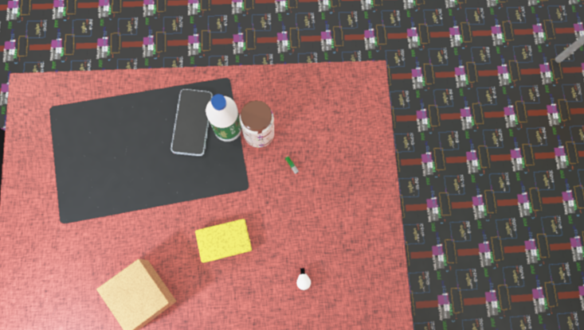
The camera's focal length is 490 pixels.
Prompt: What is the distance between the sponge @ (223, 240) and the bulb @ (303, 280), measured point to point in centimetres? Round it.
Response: 19 cm.

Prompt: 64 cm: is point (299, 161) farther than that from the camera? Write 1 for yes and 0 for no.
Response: 1

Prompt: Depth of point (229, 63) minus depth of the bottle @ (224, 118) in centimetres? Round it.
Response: 103 cm.

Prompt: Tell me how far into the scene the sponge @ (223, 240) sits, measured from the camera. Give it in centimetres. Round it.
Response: 107 cm.

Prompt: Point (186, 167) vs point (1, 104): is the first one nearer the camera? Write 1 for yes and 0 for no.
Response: 1

